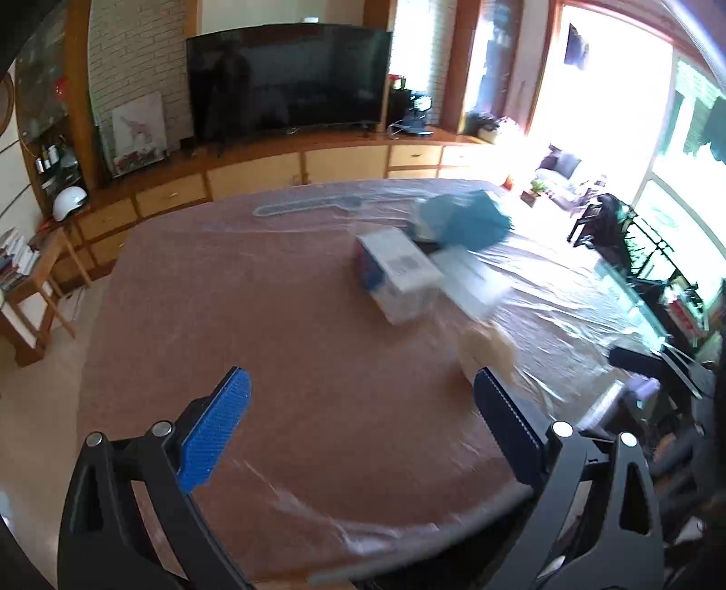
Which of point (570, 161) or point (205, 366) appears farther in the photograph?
point (570, 161)

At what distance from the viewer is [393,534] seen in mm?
127

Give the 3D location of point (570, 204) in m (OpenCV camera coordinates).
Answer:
(2.179, -0.956, 2.136)

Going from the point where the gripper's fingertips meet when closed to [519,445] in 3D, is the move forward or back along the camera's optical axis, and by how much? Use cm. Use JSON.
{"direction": "back", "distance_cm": 6.4}

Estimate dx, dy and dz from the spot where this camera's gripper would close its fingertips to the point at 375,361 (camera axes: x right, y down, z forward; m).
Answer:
(0.014, 0.015, 0.086)

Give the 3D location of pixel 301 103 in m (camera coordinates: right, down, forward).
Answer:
(-0.352, -1.204, 1.393)

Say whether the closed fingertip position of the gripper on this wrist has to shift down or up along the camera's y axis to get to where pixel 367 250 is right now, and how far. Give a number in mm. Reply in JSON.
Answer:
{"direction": "up", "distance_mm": 76}

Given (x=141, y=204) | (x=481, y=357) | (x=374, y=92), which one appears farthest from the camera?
(x=374, y=92)

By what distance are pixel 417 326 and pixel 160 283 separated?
0.27 metres

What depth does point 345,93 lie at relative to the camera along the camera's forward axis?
143.8 cm

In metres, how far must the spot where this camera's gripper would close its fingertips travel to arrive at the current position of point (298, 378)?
0.09

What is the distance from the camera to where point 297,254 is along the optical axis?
29.7 centimetres

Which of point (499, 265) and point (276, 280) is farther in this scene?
point (499, 265)

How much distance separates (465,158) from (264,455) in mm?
2360

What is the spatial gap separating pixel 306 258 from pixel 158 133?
6.270ft

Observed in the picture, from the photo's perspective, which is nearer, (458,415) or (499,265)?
(458,415)

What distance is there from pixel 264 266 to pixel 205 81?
156.9 centimetres

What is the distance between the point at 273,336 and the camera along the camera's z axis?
0.22m

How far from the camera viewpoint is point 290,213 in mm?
353

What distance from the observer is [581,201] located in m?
2.05

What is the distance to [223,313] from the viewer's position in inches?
9.21

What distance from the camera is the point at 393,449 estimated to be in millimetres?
169

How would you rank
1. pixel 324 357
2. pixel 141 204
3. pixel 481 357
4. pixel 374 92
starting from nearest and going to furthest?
pixel 481 357
pixel 324 357
pixel 141 204
pixel 374 92

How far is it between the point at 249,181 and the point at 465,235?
4.886ft

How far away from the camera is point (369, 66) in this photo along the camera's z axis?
132.8 centimetres

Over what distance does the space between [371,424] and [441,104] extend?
2716 mm

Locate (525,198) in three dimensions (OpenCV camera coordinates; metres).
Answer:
(1.583, -0.946, 2.180)
